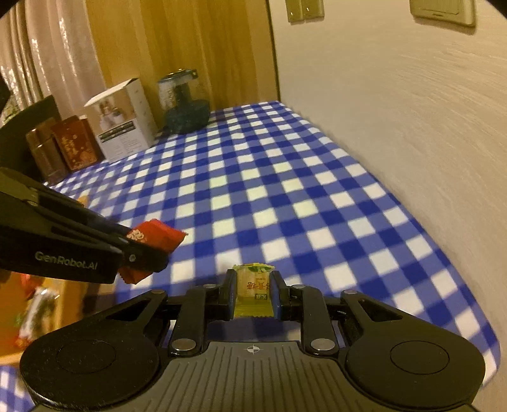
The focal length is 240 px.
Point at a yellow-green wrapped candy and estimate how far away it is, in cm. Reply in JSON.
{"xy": [253, 281], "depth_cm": 13.4}
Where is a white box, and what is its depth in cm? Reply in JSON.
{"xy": [122, 119], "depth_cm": 48.6}
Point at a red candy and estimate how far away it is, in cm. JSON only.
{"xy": [159, 236], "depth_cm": 17.4}
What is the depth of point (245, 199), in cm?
34.3
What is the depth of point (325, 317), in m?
0.07
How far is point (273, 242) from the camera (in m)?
0.28
